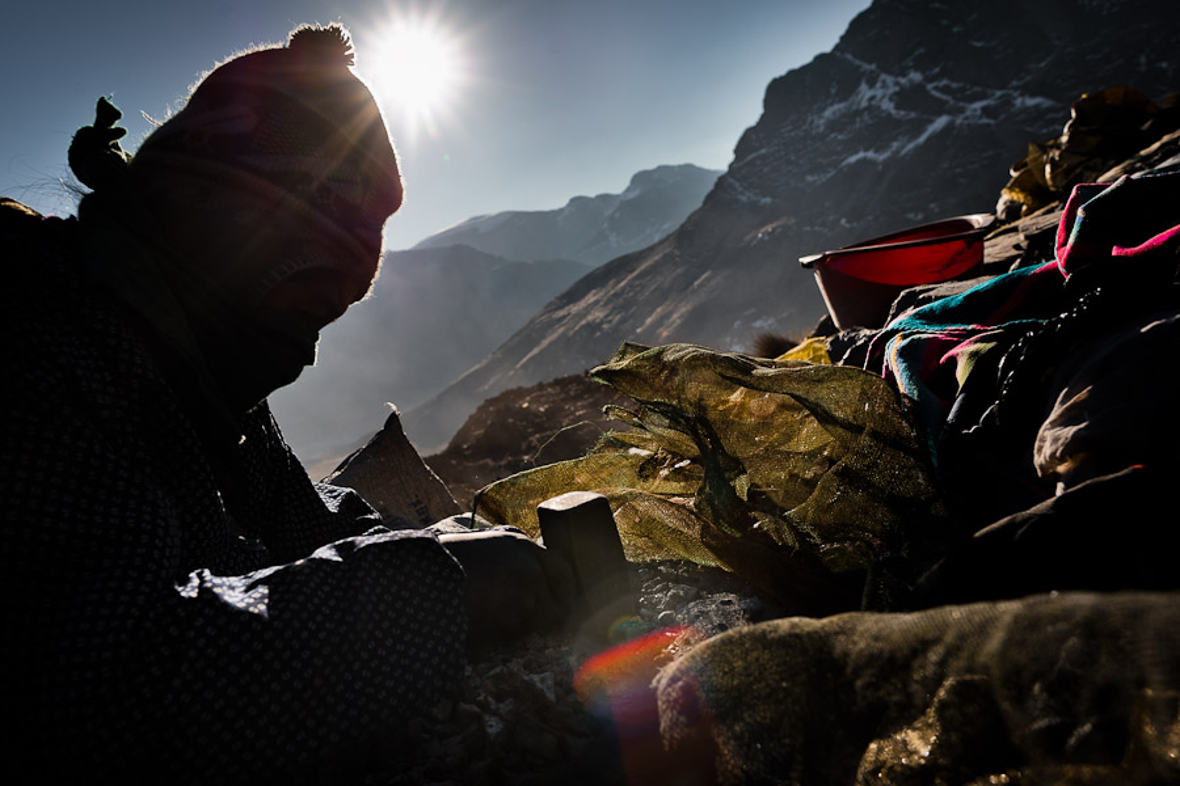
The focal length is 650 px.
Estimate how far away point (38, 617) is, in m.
0.486
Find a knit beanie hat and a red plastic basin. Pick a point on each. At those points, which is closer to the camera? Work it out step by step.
Knit beanie hat: pixel (285, 151), depth ≈ 64.0 cm
Red plastic basin: pixel (896, 266), depth ≈ 119.6 cm
Comparison: 64.0 < 119.6
Answer: knit beanie hat
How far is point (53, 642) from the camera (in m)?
0.485
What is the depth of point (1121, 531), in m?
0.456
